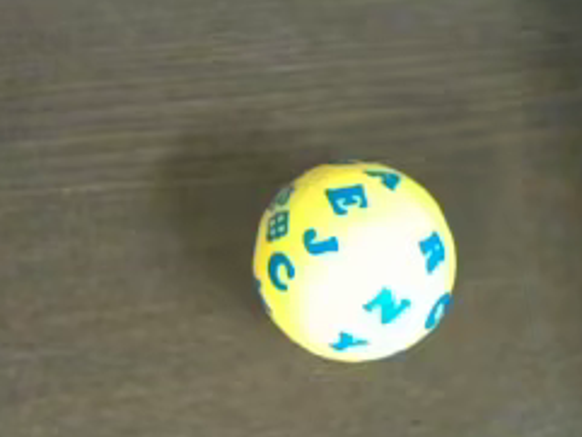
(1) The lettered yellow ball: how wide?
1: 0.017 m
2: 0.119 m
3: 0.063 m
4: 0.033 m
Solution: 3: 0.063 m
